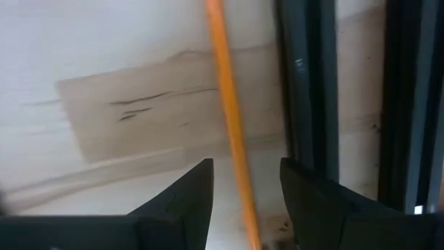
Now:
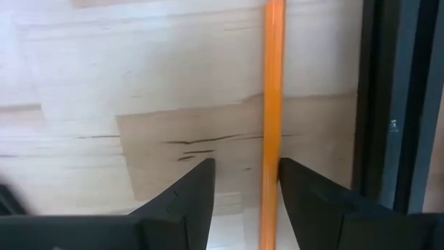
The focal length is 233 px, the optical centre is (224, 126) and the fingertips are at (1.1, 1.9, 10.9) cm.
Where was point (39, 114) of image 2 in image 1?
out of view
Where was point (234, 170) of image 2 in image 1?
[172, 126]
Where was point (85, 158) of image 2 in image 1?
[30, 124]
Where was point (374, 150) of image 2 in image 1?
[291, 94]
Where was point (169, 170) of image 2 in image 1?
[113, 130]
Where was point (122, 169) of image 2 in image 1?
[68, 133]
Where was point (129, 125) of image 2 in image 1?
[69, 90]
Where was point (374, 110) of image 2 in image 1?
[287, 56]
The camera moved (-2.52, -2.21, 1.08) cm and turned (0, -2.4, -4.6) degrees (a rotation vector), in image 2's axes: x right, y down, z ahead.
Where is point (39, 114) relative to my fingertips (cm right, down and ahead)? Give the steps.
In image 1: out of view, so can't triangulate
Depth ≈ 9.7 cm
Right of the camera = (x − centre x) × depth / focal length = (39 − 224) × 9.7 / 233 = -7.7 cm
Down from the camera = (y − centre y) × depth / focal length = (114 − 126) × 9.7 / 233 = -0.5 cm
Offset = (right, down, depth) − fingertips = (-7.7, -0.5, 9.7) − (1.1, 1.9, 10.9) = (-8.8, -2.4, -1.2) cm
Between the fingers? no
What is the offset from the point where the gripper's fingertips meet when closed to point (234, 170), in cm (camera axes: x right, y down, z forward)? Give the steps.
In image 1: (172, 126)
Lens distortion: small
With the camera's turn undone = (172, 126) rotated by (0, 2.4, 4.6) degrees = (182, 122)
Disparity in x = 182 − 234 = -52 px
Pixels from centre = 182 − 224 = -42 px
Depth = (focal length × move right − pixels from centre × move ahead) / disparity = (233 × (-2.52) − (-42) × 1.08) / (-52) = (-587.16 − (-45.36)) / (-52) = -541.8 / (-52) = 10.4 cm
Right of the camera = (x − centre x) × depth / focal length = (234 − 224) × 10.4 / 233 = 0.4 cm
Down from the camera = (y − centre y) × depth / focal length = (170 − 126) × 10.4 / 233 = 2.0 cm
Offset = (right, down, depth) − fingertips = (0.4, 2.0, 10.4) − (1.1, 1.9, 10.9) = (-0.7, 0.1, -0.5) cm
Between the fingers? yes
